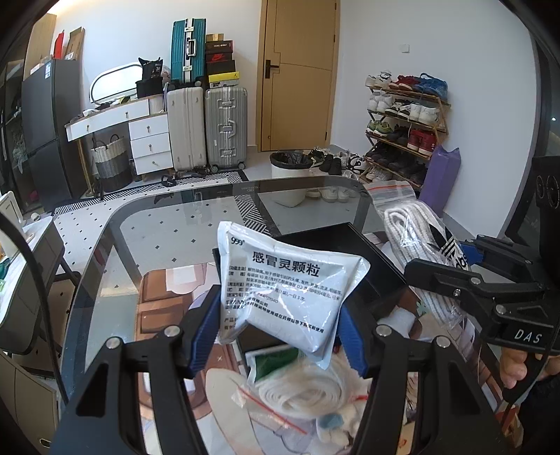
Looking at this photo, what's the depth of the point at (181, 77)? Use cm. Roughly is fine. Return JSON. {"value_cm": 121}
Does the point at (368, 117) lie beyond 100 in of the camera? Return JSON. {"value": false}
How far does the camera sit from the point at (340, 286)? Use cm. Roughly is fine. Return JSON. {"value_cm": 10}
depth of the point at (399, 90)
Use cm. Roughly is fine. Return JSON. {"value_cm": 108}
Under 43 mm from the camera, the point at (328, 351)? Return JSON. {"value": false}
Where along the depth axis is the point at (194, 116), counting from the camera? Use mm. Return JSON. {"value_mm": 1390}
